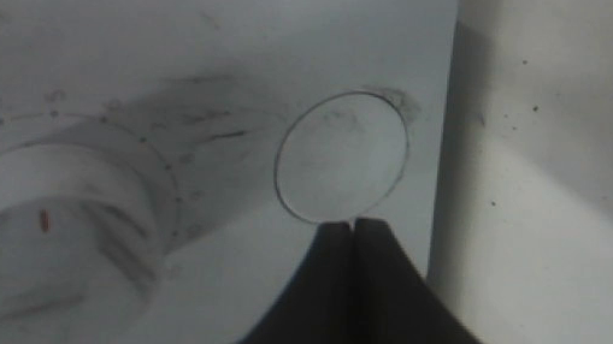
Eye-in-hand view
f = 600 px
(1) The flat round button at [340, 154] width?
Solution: 35 millimetres.
